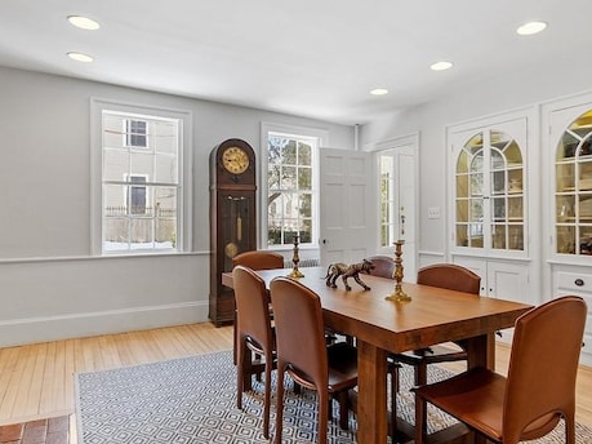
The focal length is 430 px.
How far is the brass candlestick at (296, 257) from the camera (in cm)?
299.3
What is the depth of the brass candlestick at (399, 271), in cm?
215.4
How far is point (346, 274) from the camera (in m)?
2.50
